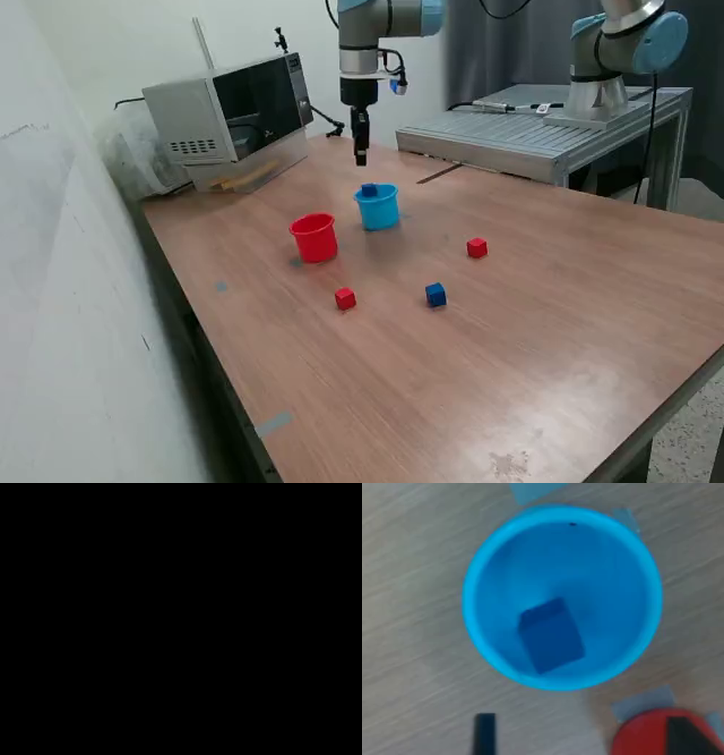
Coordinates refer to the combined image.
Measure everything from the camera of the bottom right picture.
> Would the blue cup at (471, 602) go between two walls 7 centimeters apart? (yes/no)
no
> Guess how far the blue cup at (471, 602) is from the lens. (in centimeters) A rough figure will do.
about 23 centimeters
